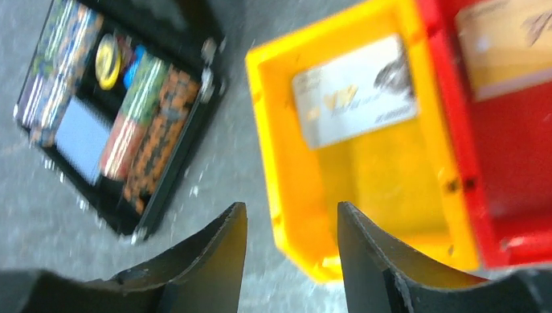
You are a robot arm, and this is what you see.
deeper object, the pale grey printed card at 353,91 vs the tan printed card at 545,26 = The pale grey printed card
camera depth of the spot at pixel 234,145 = 14 in
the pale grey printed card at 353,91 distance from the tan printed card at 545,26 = 5 in
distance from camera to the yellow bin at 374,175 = 11 in
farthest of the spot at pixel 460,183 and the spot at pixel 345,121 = The spot at pixel 345,121
